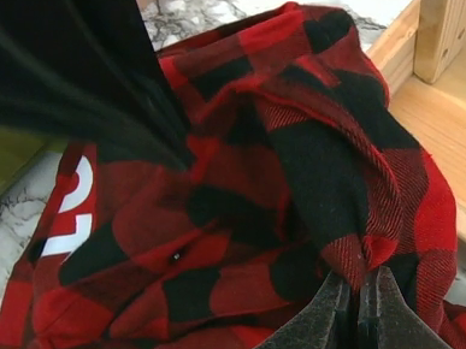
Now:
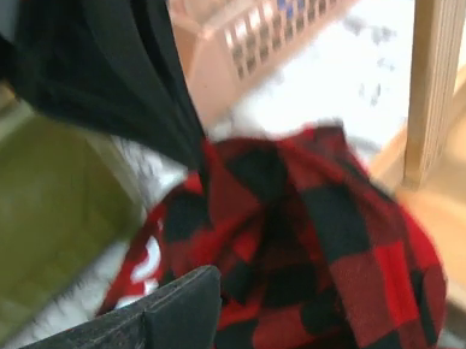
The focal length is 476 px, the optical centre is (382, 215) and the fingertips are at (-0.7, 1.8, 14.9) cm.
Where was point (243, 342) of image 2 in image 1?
[200, 300]
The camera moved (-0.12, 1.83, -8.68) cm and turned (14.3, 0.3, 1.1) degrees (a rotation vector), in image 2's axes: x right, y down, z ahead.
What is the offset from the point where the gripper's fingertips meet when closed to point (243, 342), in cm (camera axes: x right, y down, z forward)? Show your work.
In image 1: (200, 300)
Lens distortion: small
Corrected for the turn = (200, 300) rotated by (-14.3, -0.3, -1.1) degrees = (185, 435)
Disparity in y = 435 - 342 = 93 px
Pixels from centre = 435 - 215 = 220 px
Depth = (focal length × move down - pixels from centre × move ahead) / disparity = (476 × 1.83 - 220 × (-8.68)) / 93 = (871.08 - (-1909.6)) / 93 = 2780.68 / 93 = 29.9 cm
Right of the camera = (x - centre x) × depth / focal length = (243 - 382) × 29.9 / 476 = -8.7 cm
Down from the camera = (y - centre y) × depth / focal length = (342 - 215) × 29.9 / 476 = 8.0 cm
From the fingertips = (right, down, depth) - fingertips = (-8.7, 8.0, 29.9) - (-0.7, 1.8, 14.9) = (-8.0, 6.2, 15.0) cm
Between the fingers? no
